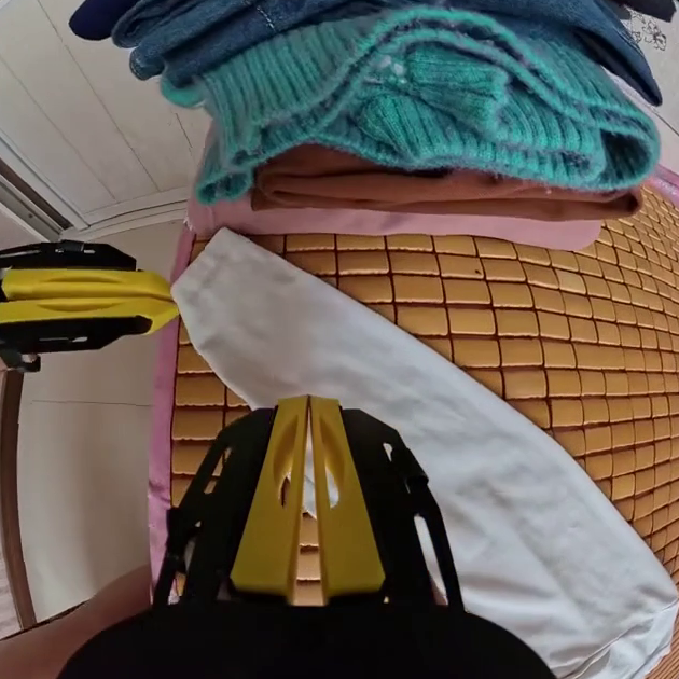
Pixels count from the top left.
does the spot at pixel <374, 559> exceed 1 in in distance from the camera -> yes
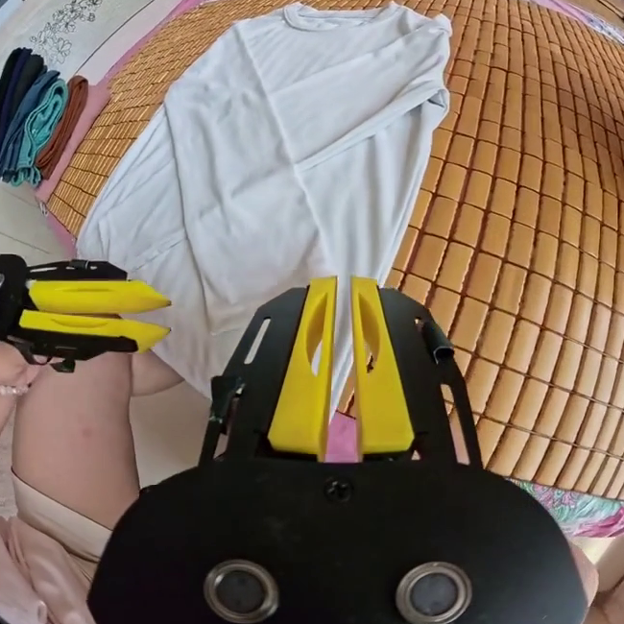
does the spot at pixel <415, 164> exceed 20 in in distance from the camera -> no
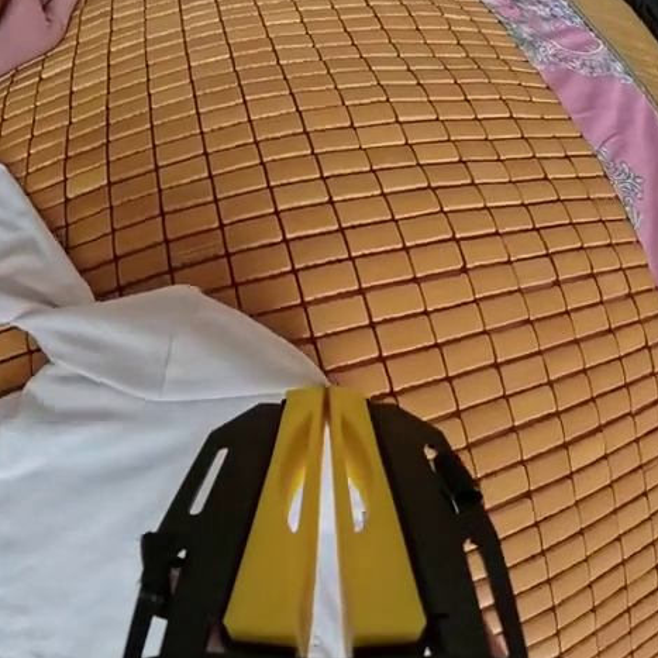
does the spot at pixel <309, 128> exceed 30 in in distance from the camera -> no
